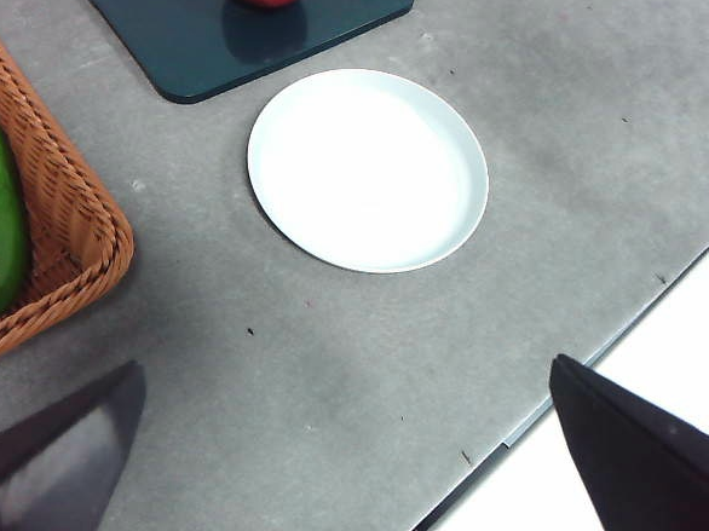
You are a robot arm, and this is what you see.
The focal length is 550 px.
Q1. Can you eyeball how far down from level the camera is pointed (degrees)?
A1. Around 63 deg.

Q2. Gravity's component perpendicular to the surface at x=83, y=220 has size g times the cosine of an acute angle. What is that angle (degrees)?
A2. Around 66 deg.

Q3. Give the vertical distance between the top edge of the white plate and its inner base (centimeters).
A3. Around 1.4 cm.

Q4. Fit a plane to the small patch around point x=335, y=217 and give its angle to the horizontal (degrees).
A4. Around 1 deg.

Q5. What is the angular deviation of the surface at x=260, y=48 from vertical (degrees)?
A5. Around 89 deg.

